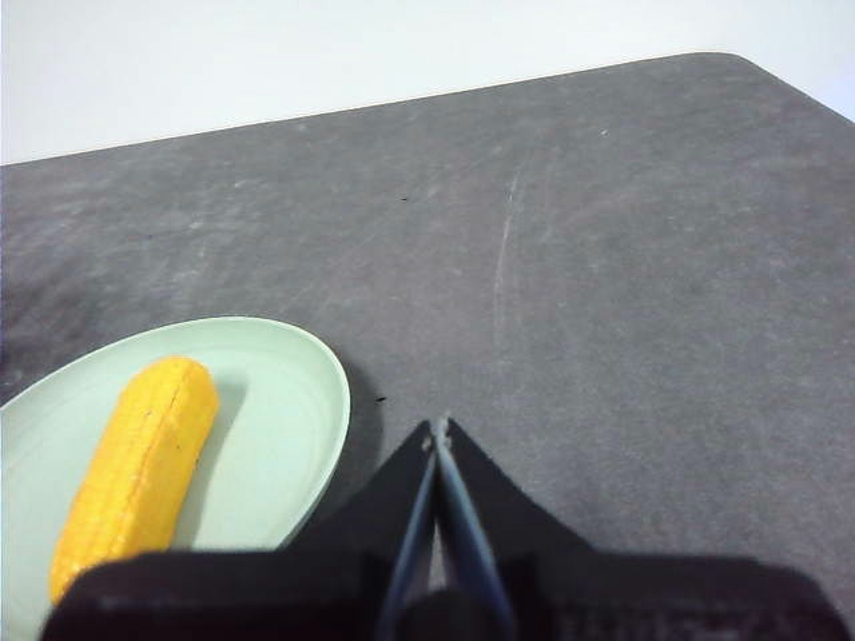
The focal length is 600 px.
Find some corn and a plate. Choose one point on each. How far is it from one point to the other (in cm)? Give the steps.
Corn: at (128, 500), depth: about 23.6 cm
Plate: at (269, 460), depth: about 28.8 cm
Gap across the image: about 4.0 cm
Depth gap = 28.8 - 23.6 = 5.2 cm
Total distance = sqrt(gap across the image^2 + depth gap^2) = sqrt(4.0^2 + 5.2^2) = 6.6 cm
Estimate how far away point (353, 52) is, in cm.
69.8
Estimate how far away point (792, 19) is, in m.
0.670
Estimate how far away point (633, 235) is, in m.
0.409
